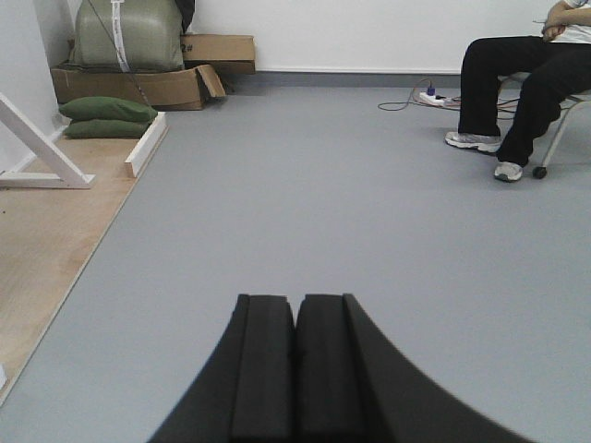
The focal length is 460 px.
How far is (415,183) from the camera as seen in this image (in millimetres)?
2134

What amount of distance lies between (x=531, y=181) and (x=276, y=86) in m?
1.929

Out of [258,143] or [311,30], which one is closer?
[258,143]

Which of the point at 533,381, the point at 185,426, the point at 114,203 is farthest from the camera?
the point at 114,203

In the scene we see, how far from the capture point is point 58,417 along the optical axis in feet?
3.521

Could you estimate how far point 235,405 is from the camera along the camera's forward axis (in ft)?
0.314

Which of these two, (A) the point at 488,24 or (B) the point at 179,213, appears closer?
(B) the point at 179,213

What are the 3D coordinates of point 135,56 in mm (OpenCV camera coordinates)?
(-935, -873, 2695)

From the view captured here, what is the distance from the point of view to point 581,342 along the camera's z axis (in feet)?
4.280

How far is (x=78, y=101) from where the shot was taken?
242.8cm

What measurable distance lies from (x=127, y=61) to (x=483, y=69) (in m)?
1.977

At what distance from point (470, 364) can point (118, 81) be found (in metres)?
2.482

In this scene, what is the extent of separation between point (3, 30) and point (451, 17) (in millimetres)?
2663

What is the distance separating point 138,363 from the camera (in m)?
1.214

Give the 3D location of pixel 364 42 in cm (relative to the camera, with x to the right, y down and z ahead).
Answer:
(49.3, -115.6, 325.7)

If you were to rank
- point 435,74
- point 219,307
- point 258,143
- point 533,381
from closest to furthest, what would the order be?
1. point 533,381
2. point 219,307
3. point 258,143
4. point 435,74

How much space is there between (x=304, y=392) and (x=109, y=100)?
2592 millimetres

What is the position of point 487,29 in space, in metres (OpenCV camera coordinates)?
(1.337, -1.229, 3.202)

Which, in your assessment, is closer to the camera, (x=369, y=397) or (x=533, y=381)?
(x=369, y=397)

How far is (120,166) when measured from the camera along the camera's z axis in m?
2.177

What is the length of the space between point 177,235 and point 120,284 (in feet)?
1.002

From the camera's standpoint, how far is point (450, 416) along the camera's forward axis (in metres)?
0.086

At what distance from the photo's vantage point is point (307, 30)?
3.210 metres
